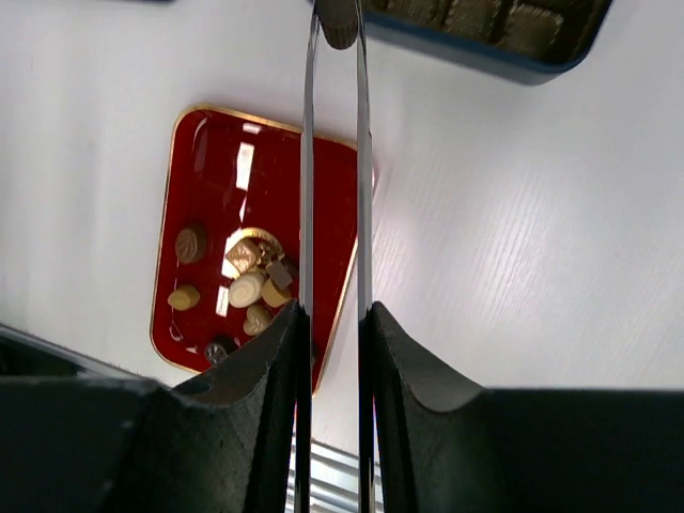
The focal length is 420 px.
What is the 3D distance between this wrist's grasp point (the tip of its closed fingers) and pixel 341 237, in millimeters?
202

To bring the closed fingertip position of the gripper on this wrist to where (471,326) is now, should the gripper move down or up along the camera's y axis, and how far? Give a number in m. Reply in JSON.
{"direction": "down", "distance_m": 0.041}

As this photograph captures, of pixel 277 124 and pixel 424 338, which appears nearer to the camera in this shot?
pixel 277 124

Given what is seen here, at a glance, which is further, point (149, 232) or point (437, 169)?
point (149, 232)

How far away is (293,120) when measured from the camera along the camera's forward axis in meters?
0.33

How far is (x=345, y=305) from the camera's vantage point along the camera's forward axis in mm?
367

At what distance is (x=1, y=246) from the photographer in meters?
0.42

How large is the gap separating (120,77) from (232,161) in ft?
0.39

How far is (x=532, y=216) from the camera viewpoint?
0.32 meters

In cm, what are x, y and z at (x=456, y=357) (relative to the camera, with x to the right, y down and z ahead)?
(9.8, 8.7, 36.0)

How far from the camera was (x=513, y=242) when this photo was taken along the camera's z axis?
326 millimetres

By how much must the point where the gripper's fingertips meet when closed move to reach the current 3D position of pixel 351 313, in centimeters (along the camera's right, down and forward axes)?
(0.9, 3.2, 21.8)

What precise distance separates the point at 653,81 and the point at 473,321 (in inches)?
8.33

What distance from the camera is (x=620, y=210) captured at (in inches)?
12.04

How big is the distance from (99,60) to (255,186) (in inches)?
6.66

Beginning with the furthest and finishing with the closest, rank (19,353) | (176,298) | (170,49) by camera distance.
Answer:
(19,353) > (176,298) > (170,49)

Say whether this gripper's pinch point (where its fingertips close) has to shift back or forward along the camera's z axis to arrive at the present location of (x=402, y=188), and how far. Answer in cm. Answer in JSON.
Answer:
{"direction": "forward", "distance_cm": 18.2}

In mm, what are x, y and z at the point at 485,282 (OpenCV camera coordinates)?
(115, 22, 339)

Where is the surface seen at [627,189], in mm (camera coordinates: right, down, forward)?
(207, -48, 301)

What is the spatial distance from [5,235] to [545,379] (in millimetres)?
528

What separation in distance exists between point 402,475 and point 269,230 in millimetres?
307

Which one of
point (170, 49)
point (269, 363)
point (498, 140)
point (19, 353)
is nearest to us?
point (269, 363)

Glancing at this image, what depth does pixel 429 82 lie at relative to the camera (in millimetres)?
307

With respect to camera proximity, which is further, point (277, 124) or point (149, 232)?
point (149, 232)

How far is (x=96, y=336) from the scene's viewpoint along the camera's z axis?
427 millimetres

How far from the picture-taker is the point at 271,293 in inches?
13.97

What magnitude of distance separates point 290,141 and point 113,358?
0.29 meters
